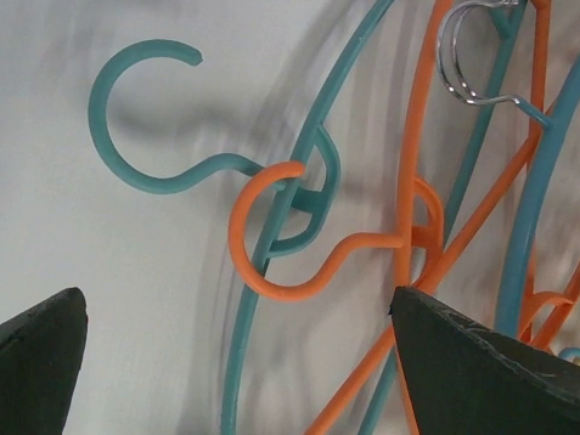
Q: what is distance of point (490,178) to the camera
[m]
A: That's 0.301 metres.
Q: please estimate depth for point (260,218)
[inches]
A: The camera is 9.5 inches from point (260,218).
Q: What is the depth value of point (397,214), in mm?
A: Close to 260 millimetres.
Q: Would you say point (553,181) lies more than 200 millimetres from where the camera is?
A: Yep.
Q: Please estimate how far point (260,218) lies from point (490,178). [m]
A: I get 0.140 metres.
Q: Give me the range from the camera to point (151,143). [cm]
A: Somewhere near 22.1 centimetres.
